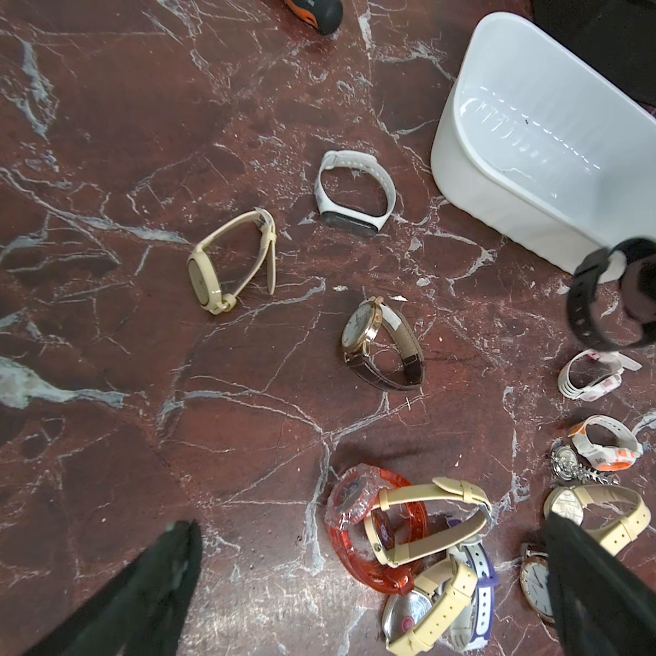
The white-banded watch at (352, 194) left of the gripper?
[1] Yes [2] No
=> 1
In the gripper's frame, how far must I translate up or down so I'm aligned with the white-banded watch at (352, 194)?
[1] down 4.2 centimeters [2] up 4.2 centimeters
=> 2
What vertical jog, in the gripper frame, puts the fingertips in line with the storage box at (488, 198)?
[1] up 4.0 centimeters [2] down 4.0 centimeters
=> 1
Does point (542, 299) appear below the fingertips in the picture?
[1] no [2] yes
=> 1
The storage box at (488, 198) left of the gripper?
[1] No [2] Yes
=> 1
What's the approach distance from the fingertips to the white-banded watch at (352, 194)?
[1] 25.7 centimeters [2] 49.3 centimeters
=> 1
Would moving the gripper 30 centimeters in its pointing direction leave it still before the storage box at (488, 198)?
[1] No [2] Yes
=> 1
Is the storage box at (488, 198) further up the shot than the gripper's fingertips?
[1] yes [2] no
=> 1
